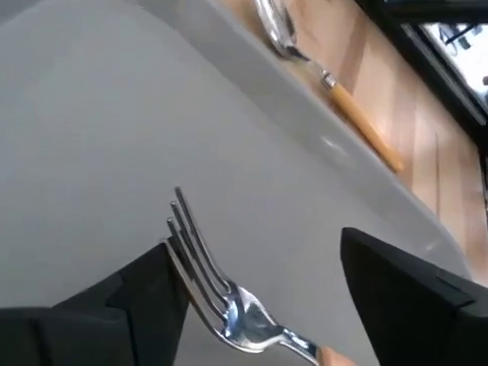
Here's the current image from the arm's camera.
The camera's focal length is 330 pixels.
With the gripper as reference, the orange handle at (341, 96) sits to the right.
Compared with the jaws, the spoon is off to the right.
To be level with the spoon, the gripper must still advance 16.9cm.
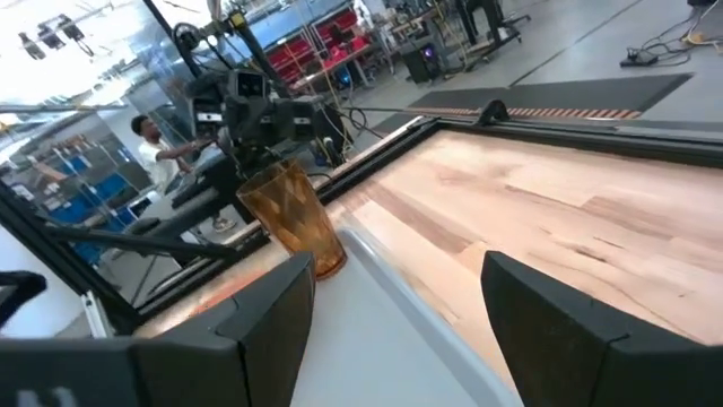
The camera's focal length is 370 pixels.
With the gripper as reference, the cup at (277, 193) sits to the left.
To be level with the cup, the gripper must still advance 32.5cm.
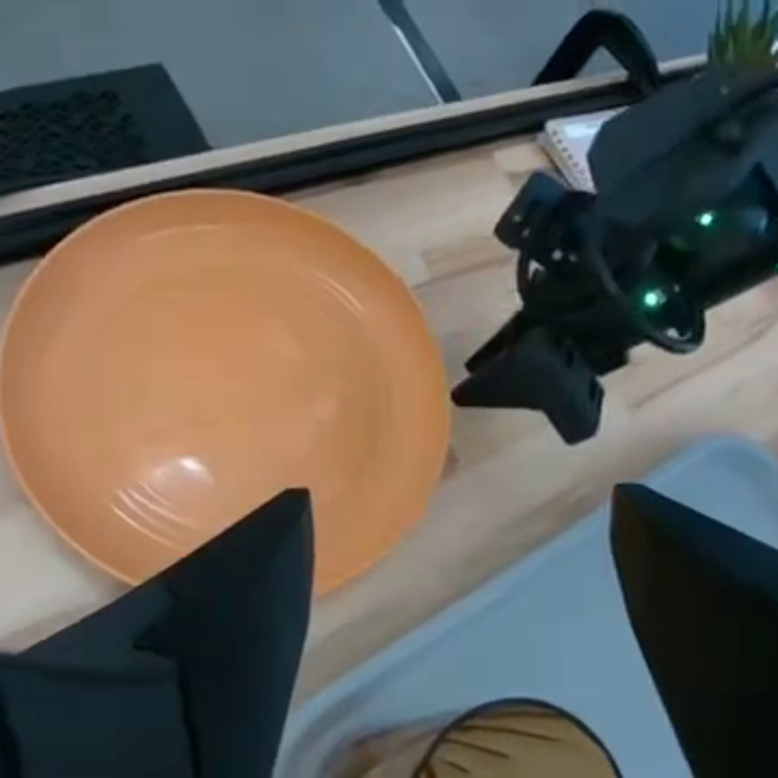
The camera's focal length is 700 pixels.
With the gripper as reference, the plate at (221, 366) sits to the left.
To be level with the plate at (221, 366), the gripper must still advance 31.0cm.
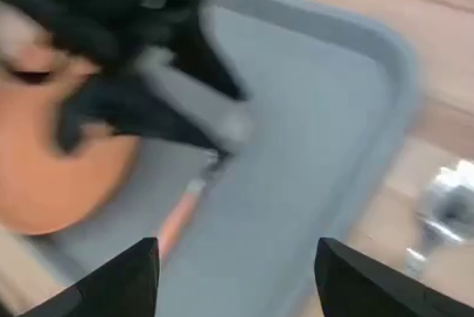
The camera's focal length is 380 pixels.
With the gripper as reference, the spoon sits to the right.
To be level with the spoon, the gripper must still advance 16.5cm.
